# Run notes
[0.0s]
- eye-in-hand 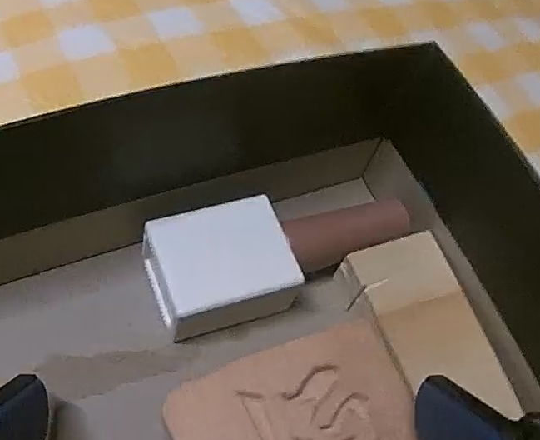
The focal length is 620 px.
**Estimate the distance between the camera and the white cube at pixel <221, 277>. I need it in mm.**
178 mm

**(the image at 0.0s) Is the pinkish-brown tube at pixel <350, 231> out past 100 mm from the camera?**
yes

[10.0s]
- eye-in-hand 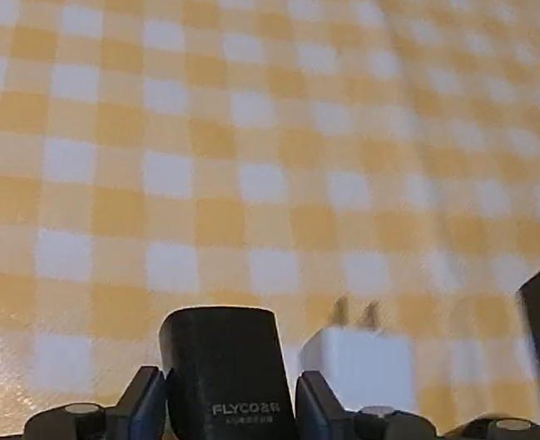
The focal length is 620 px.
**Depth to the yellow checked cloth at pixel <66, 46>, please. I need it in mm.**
260 mm

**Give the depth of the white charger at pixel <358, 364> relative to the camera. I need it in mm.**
205 mm

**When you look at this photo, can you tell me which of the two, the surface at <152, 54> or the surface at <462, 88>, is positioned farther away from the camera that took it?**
the surface at <462, 88>

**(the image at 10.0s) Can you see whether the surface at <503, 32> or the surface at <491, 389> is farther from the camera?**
the surface at <503, 32>

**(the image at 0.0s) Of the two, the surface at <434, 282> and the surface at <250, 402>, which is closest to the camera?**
the surface at <250, 402>

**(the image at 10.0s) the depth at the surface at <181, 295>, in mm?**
221 mm

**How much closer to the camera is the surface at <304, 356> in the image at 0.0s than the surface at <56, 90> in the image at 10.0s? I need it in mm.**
75 mm

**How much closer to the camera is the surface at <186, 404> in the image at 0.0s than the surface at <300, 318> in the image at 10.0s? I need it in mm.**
78 mm

